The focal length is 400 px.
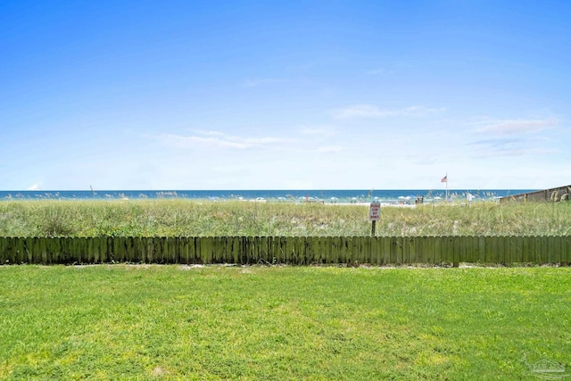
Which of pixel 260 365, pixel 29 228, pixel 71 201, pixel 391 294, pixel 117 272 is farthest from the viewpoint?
pixel 71 201

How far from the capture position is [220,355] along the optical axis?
16.7 feet

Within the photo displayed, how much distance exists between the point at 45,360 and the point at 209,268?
606 cm

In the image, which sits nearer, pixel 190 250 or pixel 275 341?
pixel 275 341

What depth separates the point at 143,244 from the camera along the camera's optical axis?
11656 mm

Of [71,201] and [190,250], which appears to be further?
[71,201]

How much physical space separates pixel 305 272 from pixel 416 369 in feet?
18.4

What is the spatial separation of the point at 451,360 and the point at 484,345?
0.75 meters

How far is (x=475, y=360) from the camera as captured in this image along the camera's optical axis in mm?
4965

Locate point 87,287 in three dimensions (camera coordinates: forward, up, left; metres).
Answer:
(8.70, -2.09, 4.25)

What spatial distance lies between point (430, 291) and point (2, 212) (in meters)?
17.1

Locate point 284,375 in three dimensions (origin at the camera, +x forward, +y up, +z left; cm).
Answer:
(464, -212, 2)

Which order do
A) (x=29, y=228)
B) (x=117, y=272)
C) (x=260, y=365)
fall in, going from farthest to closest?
(x=29, y=228) > (x=117, y=272) > (x=260, y=365)

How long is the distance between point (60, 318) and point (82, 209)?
12023mm

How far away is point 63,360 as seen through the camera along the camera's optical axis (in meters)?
5.00

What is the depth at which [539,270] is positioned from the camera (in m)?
10.7

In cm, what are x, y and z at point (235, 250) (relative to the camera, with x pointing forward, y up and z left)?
(1153, -171, 141)

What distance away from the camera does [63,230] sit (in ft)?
49.5

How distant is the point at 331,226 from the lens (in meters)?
15.4

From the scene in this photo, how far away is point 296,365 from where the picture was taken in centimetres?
483

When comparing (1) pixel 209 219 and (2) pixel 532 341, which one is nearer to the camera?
(2) pixel 532 341

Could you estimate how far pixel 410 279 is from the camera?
942 centimetres

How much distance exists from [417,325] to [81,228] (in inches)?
528
